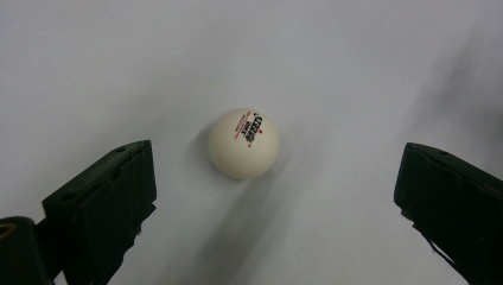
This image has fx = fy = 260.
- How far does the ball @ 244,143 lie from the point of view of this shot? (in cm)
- Its depth is about 12.8 cm.
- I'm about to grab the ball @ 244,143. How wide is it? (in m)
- 0.038 m or so.
